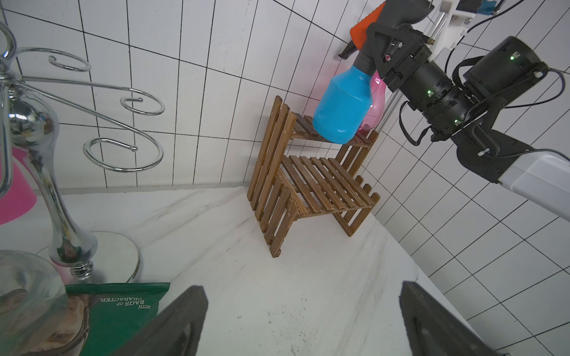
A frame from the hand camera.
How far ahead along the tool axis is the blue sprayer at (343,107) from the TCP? Estimated 316 millimetres.
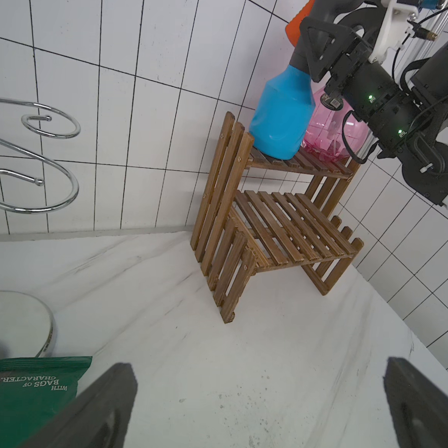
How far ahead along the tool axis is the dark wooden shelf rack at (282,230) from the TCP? Estimated 384 millimetres.
